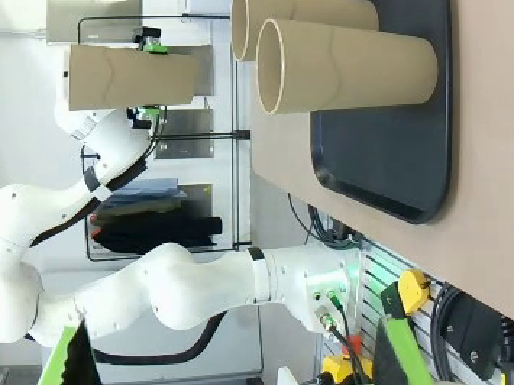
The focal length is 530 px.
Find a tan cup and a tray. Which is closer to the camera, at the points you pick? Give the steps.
Tan cup: pixel (314, 65), depth ≈ 42.5 cm
Tray: pixel (385, 155), depth ≈ 57.2 cm
Compare the depths: 42.5 < 57.2
Closer to the camera: tan cup
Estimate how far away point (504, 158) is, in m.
0.380
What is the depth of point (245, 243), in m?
4.384
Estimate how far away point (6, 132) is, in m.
4.039
